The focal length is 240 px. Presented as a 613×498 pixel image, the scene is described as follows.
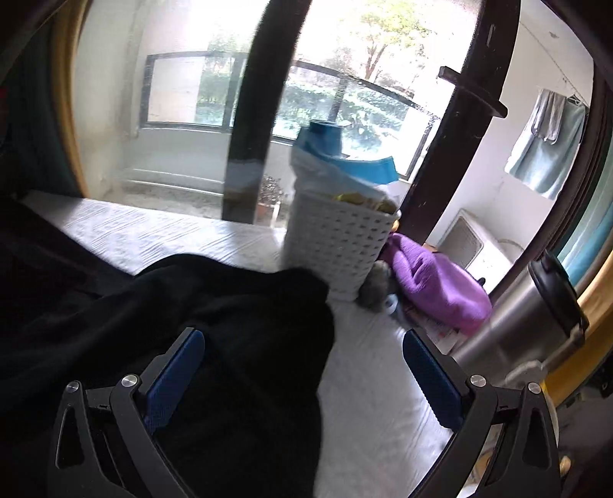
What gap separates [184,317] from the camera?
0.18 m

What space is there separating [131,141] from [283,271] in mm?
371

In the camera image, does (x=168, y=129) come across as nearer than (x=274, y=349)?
No

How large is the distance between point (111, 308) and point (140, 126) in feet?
1.05

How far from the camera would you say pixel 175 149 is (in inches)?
13.05

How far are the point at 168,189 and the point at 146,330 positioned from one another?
31.6 cm

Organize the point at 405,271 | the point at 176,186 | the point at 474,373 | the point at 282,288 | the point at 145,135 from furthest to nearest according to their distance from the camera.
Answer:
the point at 176,186, the point at 145,135, the point at 405,271, the point at 282,288, the point at 474,373

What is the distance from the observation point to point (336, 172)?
17.2cm

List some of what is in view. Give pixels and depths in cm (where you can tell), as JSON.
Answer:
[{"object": "steel flask", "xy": [529, 318]}, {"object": "purple cloth", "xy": [441, 284], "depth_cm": 22.0}, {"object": "white laundry basket", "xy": [337, 249], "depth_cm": 21.9}]

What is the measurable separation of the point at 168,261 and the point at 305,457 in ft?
0.72

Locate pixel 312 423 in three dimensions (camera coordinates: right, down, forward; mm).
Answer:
(6, 117, 141)

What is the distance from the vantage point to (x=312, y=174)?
7.19 inches

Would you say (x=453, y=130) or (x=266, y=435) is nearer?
(x=266, y=435)

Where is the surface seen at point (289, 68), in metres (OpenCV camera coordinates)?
(-0.022, -0.268, 0.246)

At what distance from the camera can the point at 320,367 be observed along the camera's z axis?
17.9 centimetres

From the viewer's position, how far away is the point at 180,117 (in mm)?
291

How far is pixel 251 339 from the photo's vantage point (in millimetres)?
173

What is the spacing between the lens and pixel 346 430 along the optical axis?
0.499ft
